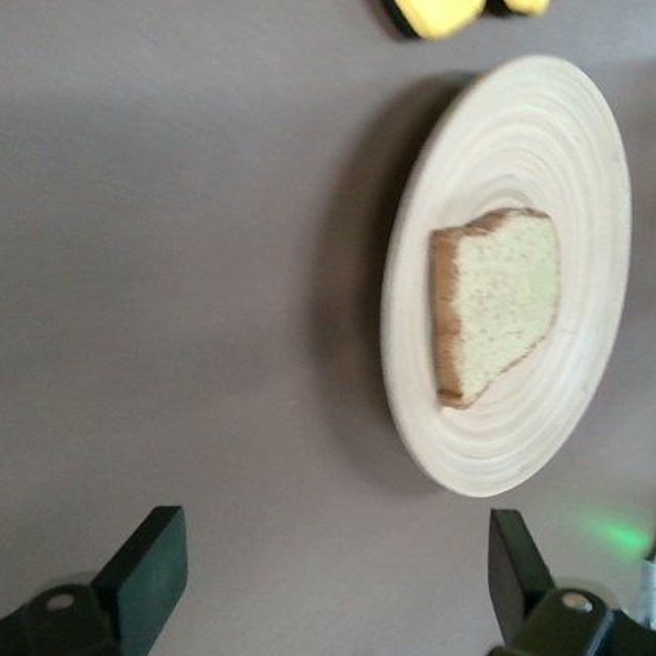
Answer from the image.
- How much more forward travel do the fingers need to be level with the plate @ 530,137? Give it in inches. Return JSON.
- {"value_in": 10.5}
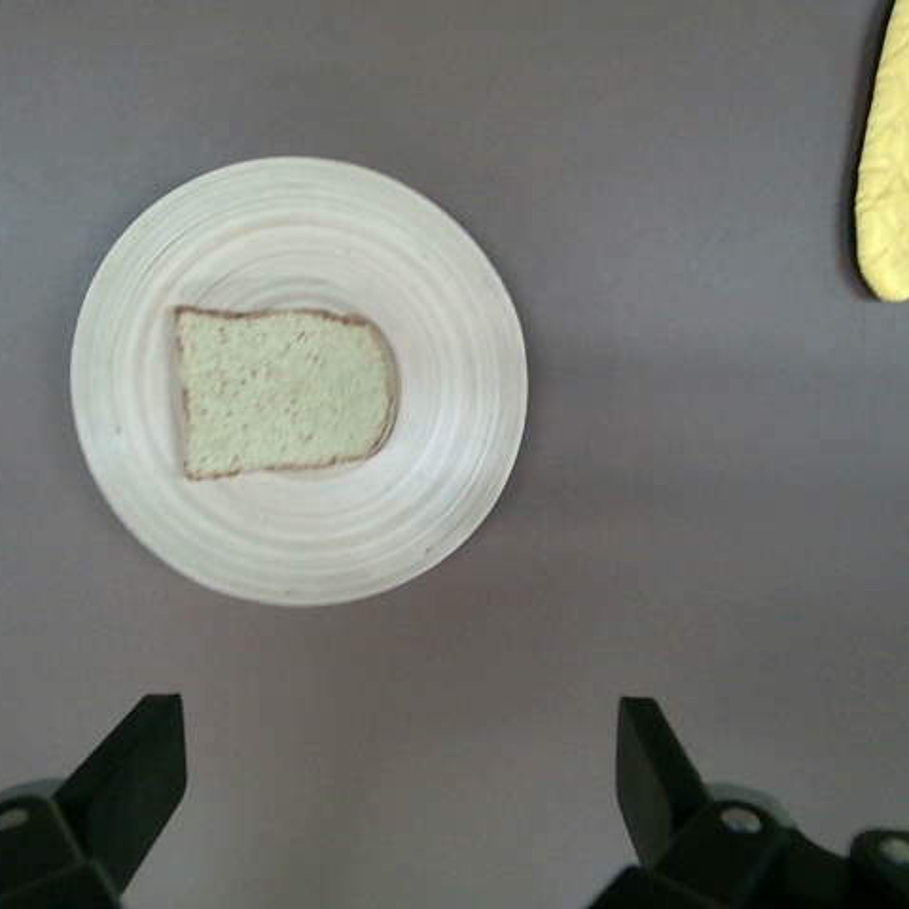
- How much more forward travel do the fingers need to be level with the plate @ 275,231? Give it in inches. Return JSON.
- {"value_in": 13.3}
